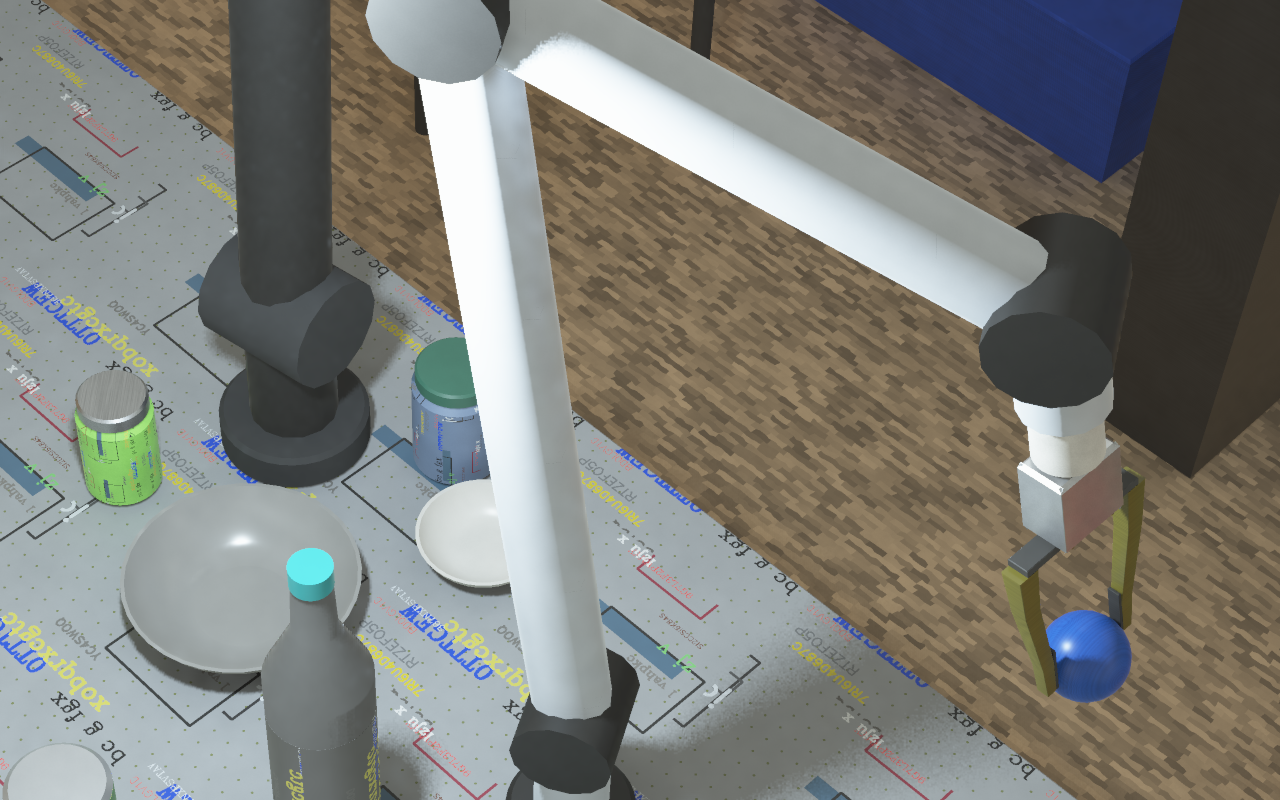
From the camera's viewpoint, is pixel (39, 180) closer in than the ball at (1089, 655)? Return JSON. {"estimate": false}
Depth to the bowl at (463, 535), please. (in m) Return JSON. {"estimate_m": 2.09}
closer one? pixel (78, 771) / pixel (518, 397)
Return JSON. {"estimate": "pixel (518, 397)"}
